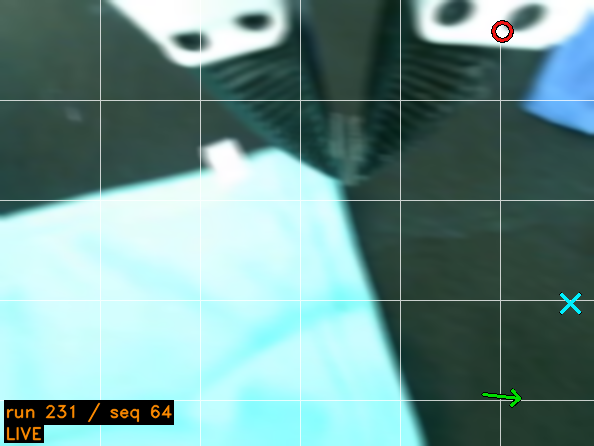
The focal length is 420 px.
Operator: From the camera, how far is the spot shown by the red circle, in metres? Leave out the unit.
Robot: 0.071
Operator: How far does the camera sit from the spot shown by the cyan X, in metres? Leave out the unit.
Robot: 0.176
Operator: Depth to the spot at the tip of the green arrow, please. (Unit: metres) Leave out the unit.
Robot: 0.162
